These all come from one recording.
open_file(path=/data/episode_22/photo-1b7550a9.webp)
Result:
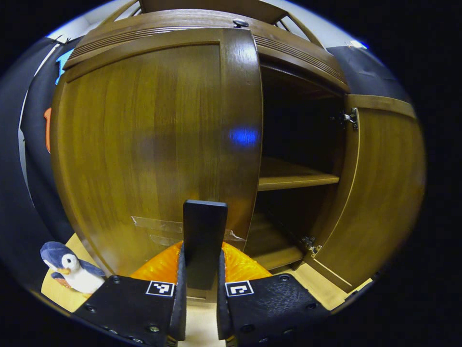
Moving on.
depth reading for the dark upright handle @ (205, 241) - 4.4 in
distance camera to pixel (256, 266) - 3.5 in
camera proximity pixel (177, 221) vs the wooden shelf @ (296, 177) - pixel (177, 221)
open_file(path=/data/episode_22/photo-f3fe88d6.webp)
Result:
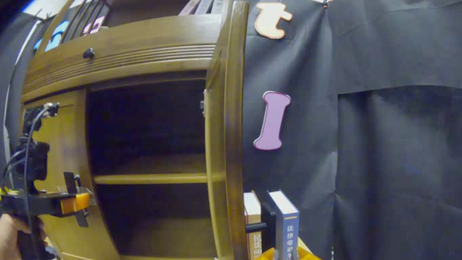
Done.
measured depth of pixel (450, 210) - 12.2 in
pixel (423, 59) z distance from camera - 16.2 in
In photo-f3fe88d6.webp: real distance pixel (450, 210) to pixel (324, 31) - 45.3 in
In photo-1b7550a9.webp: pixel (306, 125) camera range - 14.8 in
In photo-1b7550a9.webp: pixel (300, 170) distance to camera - 13.1 in
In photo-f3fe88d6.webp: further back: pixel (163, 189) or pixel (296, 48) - pixel (296, 48)
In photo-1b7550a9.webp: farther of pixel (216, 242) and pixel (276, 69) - pixel (276, 69)
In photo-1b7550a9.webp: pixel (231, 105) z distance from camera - 5.1 in
